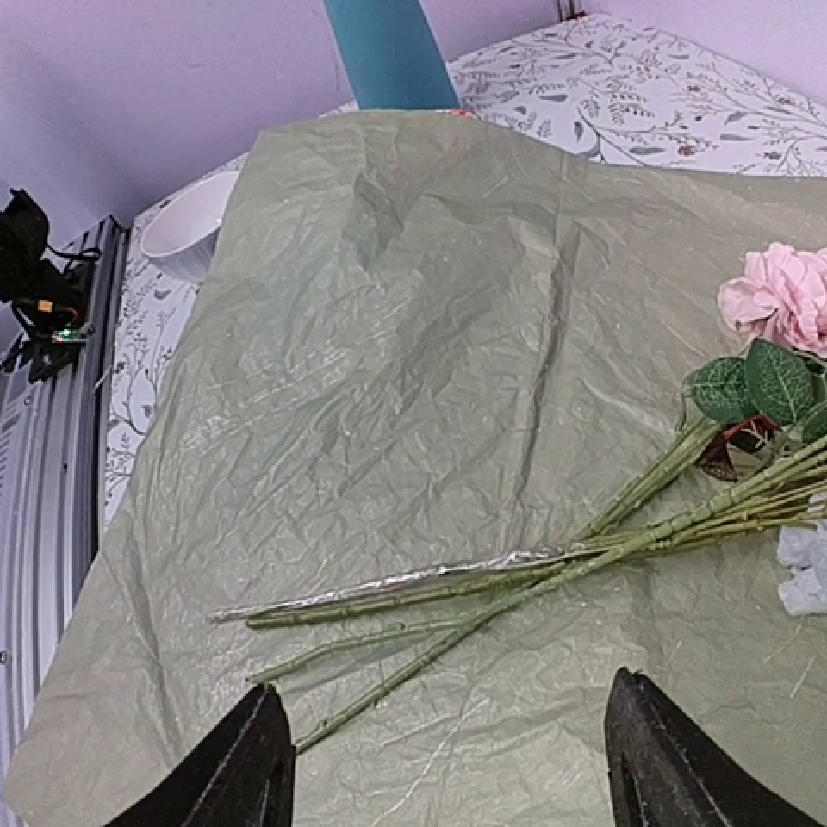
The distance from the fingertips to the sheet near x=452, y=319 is 0.274 metres.
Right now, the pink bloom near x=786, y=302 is 0.248 metres from the gripper tips.
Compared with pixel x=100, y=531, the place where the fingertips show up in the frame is lower.
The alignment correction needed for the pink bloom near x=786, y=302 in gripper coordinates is 0.165 metres right and 0.030 metres up.
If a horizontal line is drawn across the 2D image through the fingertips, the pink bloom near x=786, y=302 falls above it.
